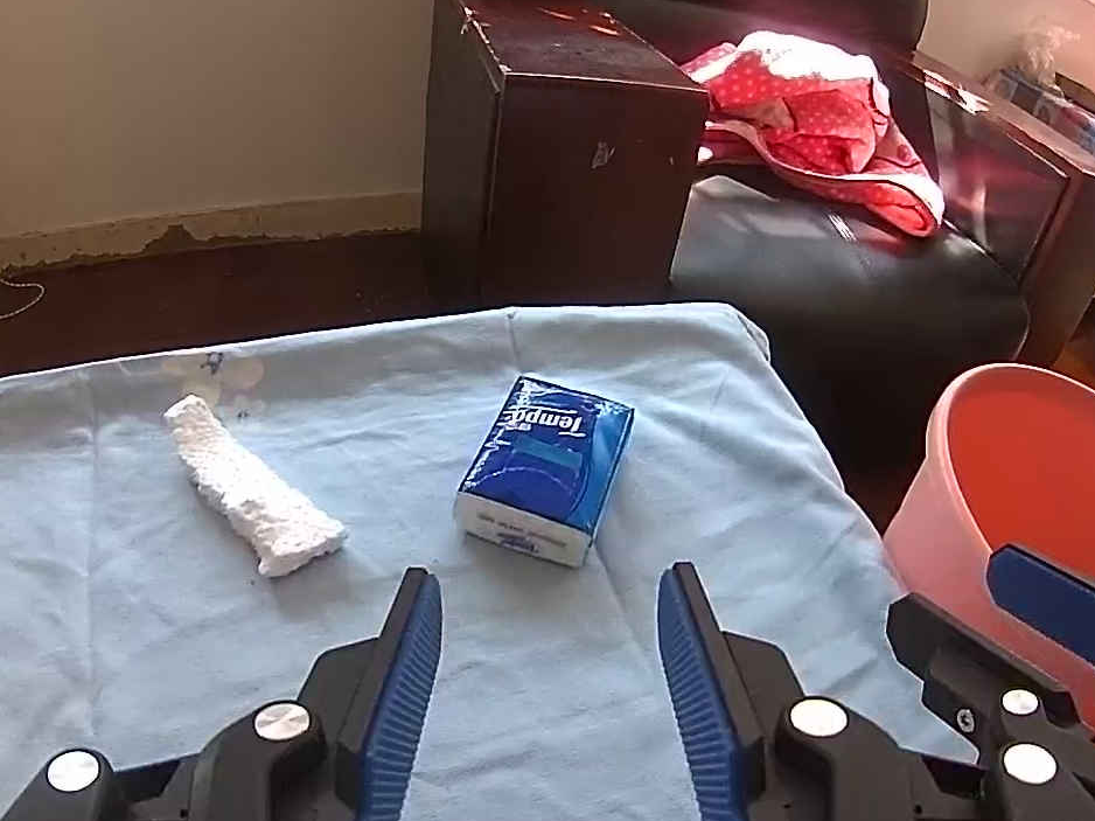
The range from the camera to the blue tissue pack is 268 millimetres.
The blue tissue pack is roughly 52 millimetres across.
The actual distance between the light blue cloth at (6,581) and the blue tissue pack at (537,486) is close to 223 millimetres.
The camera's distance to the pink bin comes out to 376 millimetres.
